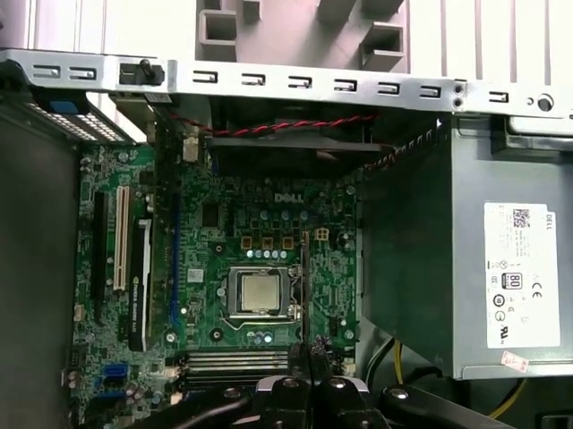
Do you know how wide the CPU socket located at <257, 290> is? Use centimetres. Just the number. 5.8
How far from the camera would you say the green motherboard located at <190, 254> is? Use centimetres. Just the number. 31.0
